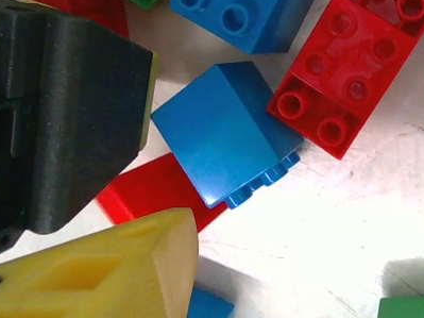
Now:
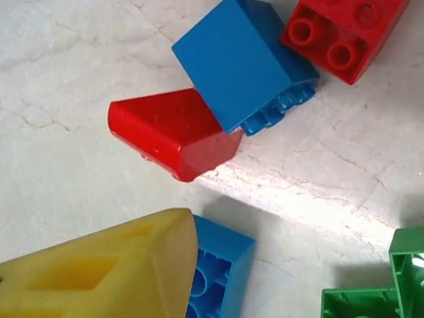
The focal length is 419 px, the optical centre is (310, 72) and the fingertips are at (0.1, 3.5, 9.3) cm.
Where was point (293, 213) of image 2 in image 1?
[274, 277]
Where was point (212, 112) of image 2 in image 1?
[192, 182]
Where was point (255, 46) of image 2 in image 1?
[242, 121]
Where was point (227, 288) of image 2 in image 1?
out of view
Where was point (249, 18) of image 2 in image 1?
[234, 88]
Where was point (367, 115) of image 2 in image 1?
[352, 182]
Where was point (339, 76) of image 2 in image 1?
[329, 151]
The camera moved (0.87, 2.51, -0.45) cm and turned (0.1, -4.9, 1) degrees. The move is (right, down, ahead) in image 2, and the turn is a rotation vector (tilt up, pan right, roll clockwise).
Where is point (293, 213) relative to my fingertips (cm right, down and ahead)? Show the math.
Match in image 1: (274, 277)
Lens distortion: small
Without the rotation = (274, 277) rotated by (-0.1, 4.9, -1) degrees = (313, 278)
Shift in y = 278 - 213 = 65 px
Pixels from centre = 278 - 72 = 206 px
Depth = (focal length * move down - pixels from centre * move ahead) / shift = (419 * 2.51 - 206 * (-0.45)) / 65 = (1051.69 - (-92.7)) / 65 = 1144.39 / 65 = 17.6 cm
Right of the camera = (x - centre x) * depth / focal length = (293 - 310) * 17.6 / 419 = -0.7 cm
Down from the camera = (y - centre y) * depth / focal length = (213 - 72) * 17.6 / 419 = 5.9 cm
From the fingertips = (right, down, depth) - fingertips = (-0.7, 5.9, 17.6) - (0.1, 3.5, 9.3) = (-0.8, 2.4, 8.3) cm
Between the fingers? no
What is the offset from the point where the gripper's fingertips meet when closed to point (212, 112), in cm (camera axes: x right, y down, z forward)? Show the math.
Match in image 1: (192, 182)
Lens distortion: small
Without the rotation = (192, 182) rotated by (-0.1, 4.9, -1) degrees = (232, 182)
Shift in y = 182 - 112 = 70 px
Pixels from centre = 182 - 72 = 110 px
Depth = (focal length * move down - pixels from centre * move ahead) / shift = (419 * 2.51 - 110 * (-0.45)) / 70 = (1051.69 - (-49.5)) / 70 = 1101.19 / 70 = 15.7 cm
Right of the camera = (x - centre x) * depth / focal length = (212 - 310) * 15.7 / 419 = -3.7 cm
Down from the camera = (y - centre y) * depth / focal length = (112 - 72) * 15.7 / 419 = 1.5 cm
From the fingertips = (right, down, depth) - fingertips = (-3.7, 1.5, 15.7) - (0.1, 3.5, 9.3) = (-3.8, -2.0, 6.4) cm
Between the fingers? no
